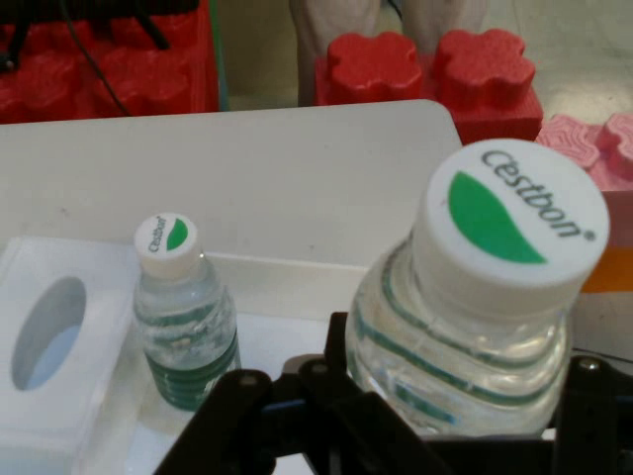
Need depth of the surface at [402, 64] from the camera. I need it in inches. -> about 34.8 inches
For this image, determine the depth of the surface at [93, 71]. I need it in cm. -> about 83.4 centimeters
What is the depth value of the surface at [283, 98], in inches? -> about 60.2 inches
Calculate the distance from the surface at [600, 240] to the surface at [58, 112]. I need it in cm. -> about 78.4 centimeters
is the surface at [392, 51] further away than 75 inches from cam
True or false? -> false
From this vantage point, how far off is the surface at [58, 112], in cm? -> about 77.5 centimeters
